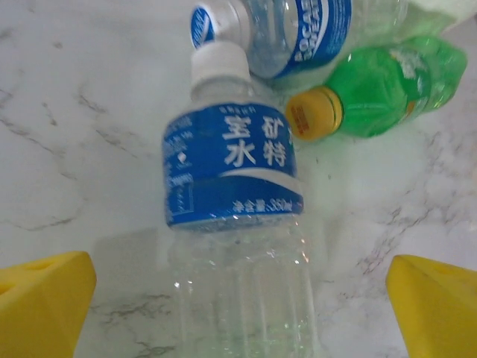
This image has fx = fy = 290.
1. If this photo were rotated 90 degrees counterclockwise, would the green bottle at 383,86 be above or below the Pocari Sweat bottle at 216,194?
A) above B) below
A
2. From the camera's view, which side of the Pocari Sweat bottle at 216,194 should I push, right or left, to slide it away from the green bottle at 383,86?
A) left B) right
B
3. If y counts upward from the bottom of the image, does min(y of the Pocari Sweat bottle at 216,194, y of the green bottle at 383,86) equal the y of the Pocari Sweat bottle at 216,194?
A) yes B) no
A
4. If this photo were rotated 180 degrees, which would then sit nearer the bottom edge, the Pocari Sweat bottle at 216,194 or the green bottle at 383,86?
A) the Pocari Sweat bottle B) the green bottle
B
